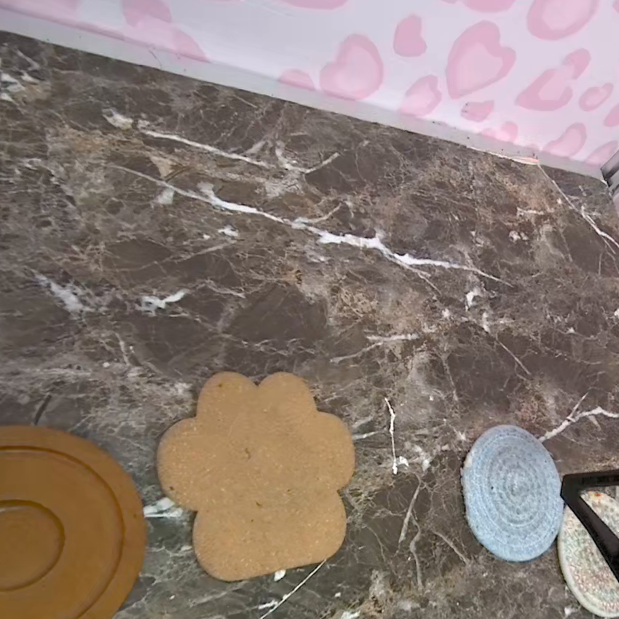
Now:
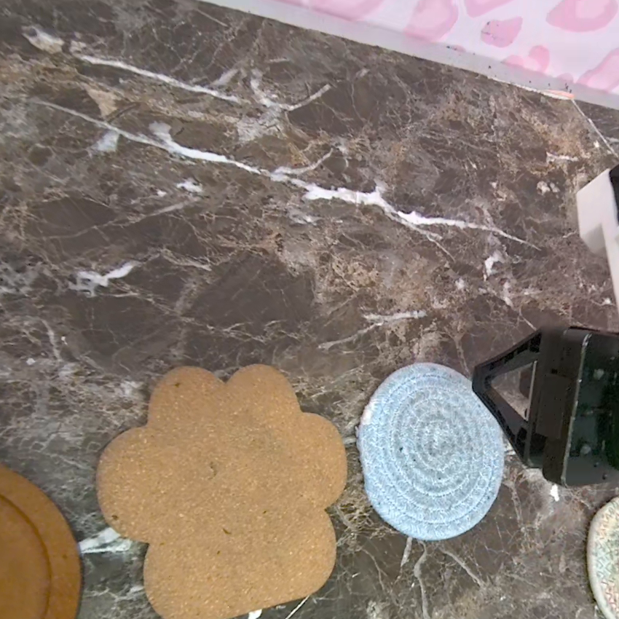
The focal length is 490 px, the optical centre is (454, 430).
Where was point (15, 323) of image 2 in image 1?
[95, 335]
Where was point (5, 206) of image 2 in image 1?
[88, 245]
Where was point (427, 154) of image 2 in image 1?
[417, 208]
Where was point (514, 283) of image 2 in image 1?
[491, 313]
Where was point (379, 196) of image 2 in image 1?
[378, 241]
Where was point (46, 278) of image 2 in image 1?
[118, 301]
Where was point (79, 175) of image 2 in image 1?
[144, 222]
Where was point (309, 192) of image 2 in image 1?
[322, 237]
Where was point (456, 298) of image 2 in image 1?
[442, 325]
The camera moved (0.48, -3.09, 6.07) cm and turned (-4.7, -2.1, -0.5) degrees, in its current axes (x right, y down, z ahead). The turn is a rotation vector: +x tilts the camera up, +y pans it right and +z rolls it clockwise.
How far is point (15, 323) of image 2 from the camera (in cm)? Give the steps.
In image 1: (95, 335)
Lens distortion: small
With the camera's turn undone = (95, 335) rotated by (4.7, 2.1, 0.5) degrees = (116, 293)
Parallax in x = 116 - 15 = 101 px
Pixels from centre = 116 - 454 = -338 px
Depth = (focal length * move right - pixels from centre * move ahead) / parallax = (490 * 0.48 - (-338) * 6.07) / 101 = (235.2 - (-2051.66)) / 101 = 2286.86 / 101 = 22.6 cm
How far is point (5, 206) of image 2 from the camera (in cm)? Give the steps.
In image 1: (88, 245)
Lens distortion: small, but non-square pixels can throw off triangulation
Estimated depth ~ 23.3 cm
